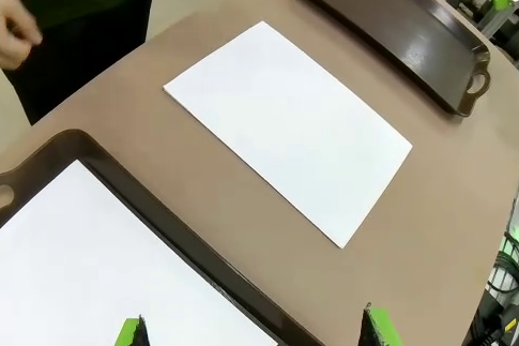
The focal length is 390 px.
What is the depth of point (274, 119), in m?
0.494
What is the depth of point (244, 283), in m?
0.382
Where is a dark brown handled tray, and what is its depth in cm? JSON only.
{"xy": [414, 30], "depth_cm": 64.6}
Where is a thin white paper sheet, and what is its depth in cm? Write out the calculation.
Position in the image: (295, 124)
Opposite edges: (214, 52), (378, 197)
Size in the image = √((378 − 214)² + (197 − 52)²) = 219 px
Physical size ≈ 29.9 cm
Distance = focal length × physical size ÷ size in the image = 390 × 29.9 ÷ 219 = 53.2 cm
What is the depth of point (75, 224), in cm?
38.5
